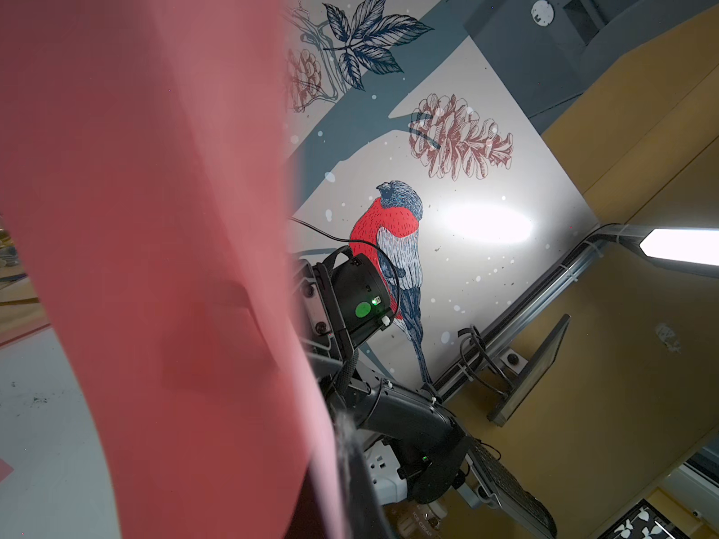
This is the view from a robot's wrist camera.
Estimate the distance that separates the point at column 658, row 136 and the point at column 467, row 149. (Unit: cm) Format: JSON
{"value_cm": 59.0}
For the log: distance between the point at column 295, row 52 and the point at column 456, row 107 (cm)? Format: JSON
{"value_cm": 35.1}
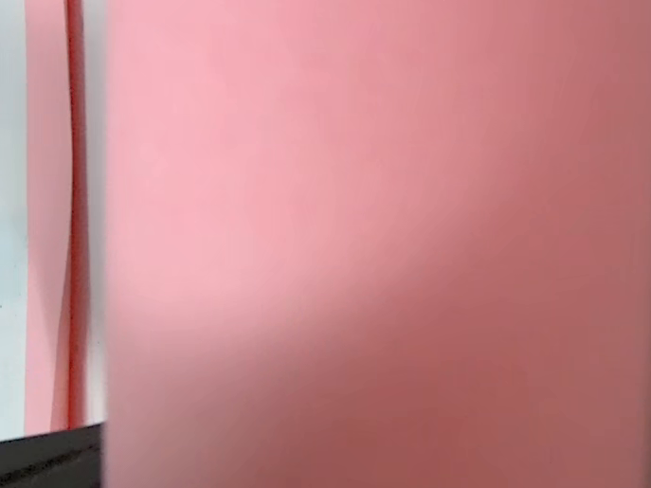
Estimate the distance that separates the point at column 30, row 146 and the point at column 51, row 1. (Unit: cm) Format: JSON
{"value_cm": 7.7}
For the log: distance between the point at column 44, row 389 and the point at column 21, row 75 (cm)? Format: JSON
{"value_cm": 16.5}
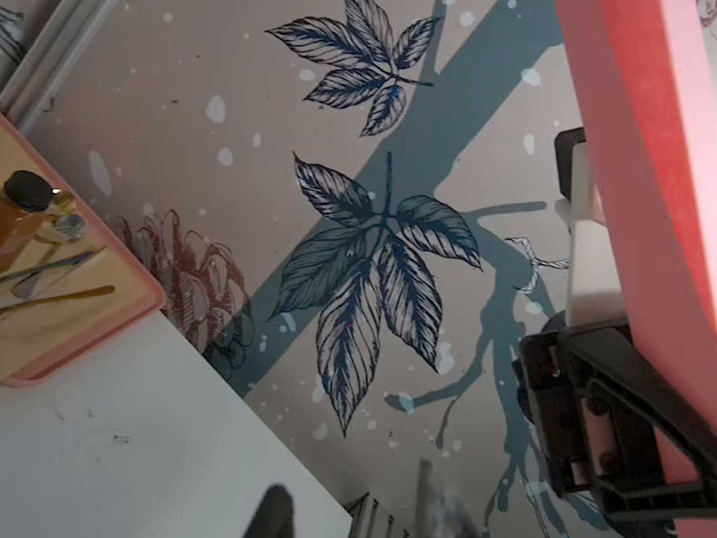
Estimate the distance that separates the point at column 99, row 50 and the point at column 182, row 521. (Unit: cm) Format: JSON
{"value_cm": 58.0}
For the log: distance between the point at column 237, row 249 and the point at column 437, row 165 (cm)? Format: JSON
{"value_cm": 30.0}
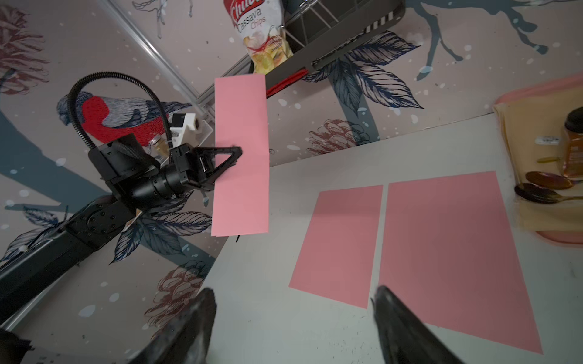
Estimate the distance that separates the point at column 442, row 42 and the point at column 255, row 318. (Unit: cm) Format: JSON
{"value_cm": 79.6}
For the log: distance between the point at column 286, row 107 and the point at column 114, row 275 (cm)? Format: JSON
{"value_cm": 77.7}
